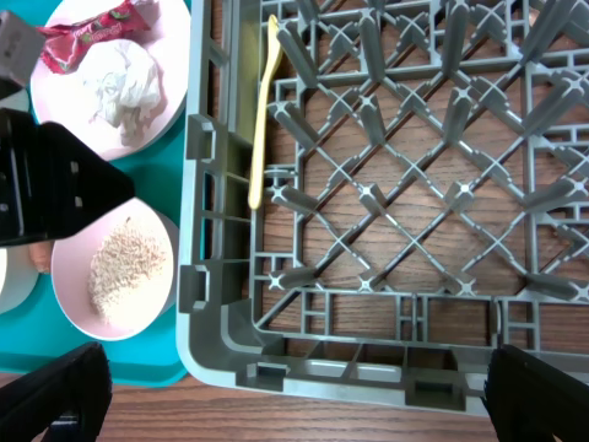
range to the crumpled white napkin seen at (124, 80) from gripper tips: 0.337 metres.
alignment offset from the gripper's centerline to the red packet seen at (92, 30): 0.184 metres to the left / 0.078 metres up.
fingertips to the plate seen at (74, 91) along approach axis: 0.337 metres.
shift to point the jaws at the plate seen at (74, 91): 0.225 metres to the left / 0.024 metres up.
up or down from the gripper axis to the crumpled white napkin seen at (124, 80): Up.
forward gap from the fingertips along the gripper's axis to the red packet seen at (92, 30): 0.316 metres.
